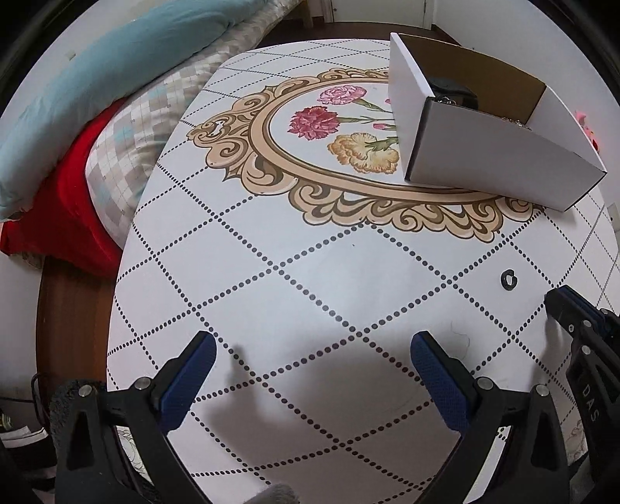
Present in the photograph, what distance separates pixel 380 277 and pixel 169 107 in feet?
1.175

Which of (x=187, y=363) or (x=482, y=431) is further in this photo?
(x=187, y=363)

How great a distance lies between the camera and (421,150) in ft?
0.383

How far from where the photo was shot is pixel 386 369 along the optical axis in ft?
0.383

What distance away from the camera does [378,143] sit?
16.3 cm

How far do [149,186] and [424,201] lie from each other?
0.243 metres

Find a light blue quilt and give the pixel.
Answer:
(96, 78)

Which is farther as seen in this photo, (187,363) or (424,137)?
(424,137)

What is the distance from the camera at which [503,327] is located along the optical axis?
0.111 metres

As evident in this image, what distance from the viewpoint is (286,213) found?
15.3cm

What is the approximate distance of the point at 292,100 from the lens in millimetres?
194

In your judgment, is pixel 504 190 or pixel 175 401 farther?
pixel 504 190

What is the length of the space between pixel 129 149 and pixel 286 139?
0.715 feet

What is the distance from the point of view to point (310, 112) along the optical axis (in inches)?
7.23

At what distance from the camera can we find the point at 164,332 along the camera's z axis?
14.0 centimetres

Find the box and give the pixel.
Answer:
(484, 155)

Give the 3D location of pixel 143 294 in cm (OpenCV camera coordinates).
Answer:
(-13.1, 2.4, 15.1)

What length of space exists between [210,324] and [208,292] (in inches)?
0.82

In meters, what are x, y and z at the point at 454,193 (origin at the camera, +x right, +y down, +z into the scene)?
(0.101, -0.049, 0.142)

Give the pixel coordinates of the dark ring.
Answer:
(509, 279)
